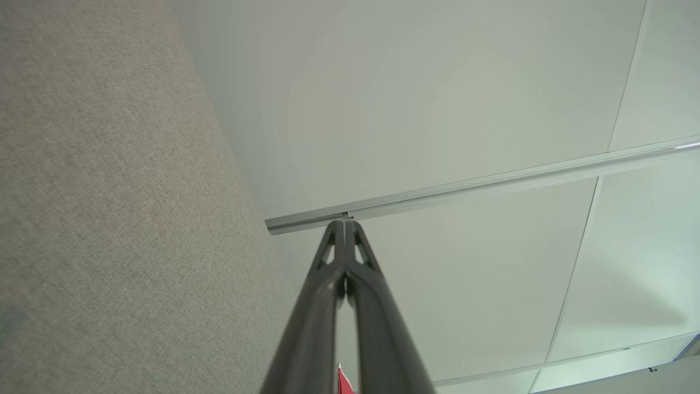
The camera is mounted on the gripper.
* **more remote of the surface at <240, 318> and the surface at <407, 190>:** The surface at <407, 190>.
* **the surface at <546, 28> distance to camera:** 605 mm.
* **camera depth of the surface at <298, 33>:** 575 mm.
